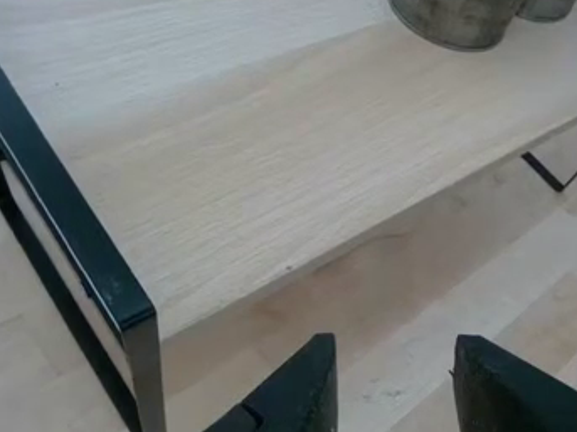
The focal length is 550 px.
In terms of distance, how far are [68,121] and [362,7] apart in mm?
180

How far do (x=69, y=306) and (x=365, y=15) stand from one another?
0.248m

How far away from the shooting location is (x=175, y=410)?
31.7 cm

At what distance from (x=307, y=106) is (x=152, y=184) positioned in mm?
85

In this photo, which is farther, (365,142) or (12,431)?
(12,431)

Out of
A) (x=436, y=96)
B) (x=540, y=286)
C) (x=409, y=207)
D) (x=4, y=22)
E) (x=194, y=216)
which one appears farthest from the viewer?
(x=540, y=286)

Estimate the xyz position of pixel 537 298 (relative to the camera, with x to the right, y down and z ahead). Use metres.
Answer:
(0.194, 0.064, 0.403)

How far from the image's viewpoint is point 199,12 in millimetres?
293

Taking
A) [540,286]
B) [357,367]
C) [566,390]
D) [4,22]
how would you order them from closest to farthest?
[566,390] → [4,22] → [357,367] → [540,286]

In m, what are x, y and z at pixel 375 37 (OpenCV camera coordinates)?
(0.050, -0.099, 0.309)

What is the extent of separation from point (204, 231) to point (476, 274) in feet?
0.863

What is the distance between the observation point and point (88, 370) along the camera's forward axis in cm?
32.4

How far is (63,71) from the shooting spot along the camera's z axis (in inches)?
9.96

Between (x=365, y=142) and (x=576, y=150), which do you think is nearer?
(x=365, y=142)

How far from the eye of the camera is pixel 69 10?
10.89 inches

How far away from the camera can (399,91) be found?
0.940 feet

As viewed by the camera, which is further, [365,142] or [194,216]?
[365,142]

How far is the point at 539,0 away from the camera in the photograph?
1.032 ft

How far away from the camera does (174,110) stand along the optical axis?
0.826 feet

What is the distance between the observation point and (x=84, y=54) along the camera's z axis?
10.30 inches

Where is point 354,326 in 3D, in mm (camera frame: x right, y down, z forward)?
(45, 76, 366)

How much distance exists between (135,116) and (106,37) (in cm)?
5.1

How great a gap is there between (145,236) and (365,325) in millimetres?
200
